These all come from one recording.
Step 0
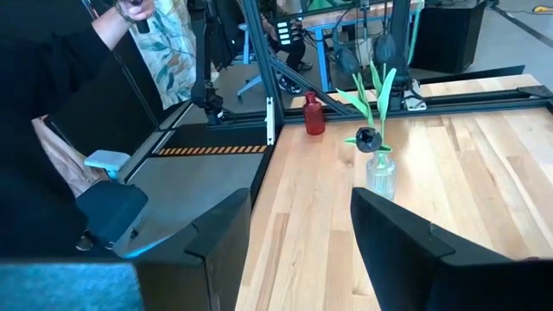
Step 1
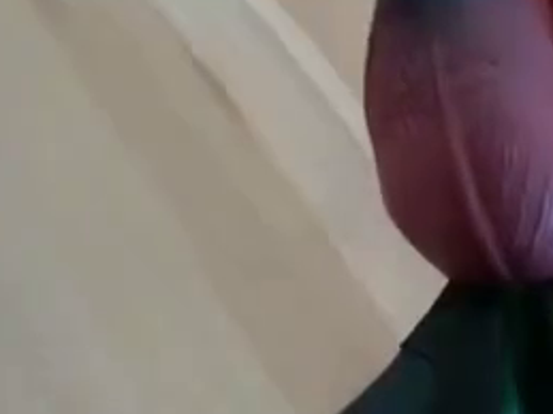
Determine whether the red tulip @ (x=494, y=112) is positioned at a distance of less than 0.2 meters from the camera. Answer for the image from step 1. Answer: yes
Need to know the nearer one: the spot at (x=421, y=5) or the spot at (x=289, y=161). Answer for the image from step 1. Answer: the spot at (x=421, y=5)
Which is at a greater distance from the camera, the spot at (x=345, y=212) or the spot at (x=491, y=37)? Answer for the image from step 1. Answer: the spot at (x=345, y=212)
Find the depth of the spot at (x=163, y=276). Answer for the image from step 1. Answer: 0.3 meters
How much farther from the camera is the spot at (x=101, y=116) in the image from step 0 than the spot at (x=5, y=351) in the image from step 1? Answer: 2.0 meters
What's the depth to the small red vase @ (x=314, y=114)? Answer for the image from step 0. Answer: 0.8 meters
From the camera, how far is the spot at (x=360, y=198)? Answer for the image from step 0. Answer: 0.1 meters
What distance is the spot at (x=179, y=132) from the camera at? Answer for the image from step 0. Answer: 3.0 meters
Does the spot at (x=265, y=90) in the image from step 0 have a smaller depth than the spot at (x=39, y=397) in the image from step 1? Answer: no
